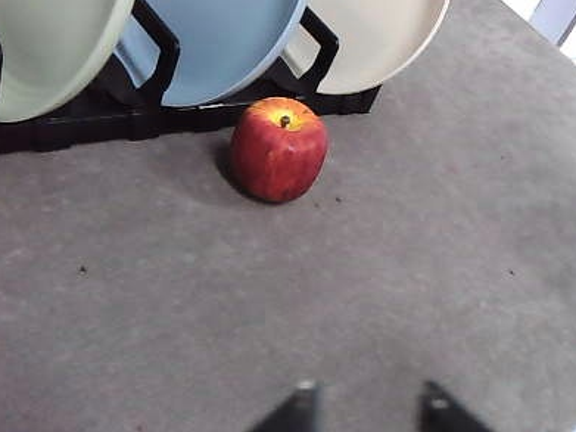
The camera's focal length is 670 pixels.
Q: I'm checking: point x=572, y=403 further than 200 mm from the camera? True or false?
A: true
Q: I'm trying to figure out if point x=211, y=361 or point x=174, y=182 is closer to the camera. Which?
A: point x=211, y=361
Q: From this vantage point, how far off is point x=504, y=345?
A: 494 mm
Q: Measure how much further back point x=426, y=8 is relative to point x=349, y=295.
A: 119 mm
